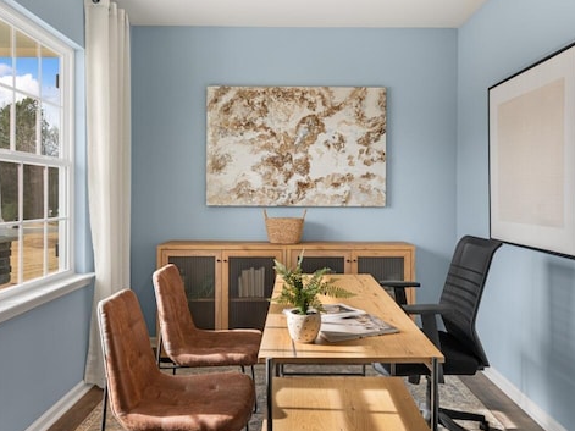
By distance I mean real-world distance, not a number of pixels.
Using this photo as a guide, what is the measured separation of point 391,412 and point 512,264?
5.19 feet

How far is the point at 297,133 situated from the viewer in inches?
163

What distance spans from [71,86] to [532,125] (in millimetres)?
2866

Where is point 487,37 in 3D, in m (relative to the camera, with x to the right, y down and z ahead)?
(1.43, -1.27, 3.60)

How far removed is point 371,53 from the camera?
4.19 metres

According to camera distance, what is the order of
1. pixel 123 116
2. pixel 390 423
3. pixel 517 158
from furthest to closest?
pixel 123 116, pixel 517 158, pixel 390 423

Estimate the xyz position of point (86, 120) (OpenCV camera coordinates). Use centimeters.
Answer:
(-132, -63, 331)

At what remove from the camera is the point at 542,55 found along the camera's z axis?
2812 mm

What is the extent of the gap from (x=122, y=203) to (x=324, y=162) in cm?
161

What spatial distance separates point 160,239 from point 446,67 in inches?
109

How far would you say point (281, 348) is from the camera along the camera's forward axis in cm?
174

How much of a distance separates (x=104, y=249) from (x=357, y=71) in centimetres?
244

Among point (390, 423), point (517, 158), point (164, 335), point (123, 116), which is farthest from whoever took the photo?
point (123, 116)

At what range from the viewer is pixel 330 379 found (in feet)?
8.17

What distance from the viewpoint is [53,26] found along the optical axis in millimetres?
2890

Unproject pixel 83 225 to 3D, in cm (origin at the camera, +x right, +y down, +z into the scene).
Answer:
(-135, 6, 334)

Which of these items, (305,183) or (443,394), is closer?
(443,394)

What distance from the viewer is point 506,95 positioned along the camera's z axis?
319cm

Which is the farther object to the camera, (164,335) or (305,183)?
(305,183)

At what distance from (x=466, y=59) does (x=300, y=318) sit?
120 inches

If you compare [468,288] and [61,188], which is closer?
[468,288]

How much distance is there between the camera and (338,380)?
2.49 meters

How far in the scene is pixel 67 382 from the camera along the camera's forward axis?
3.05m
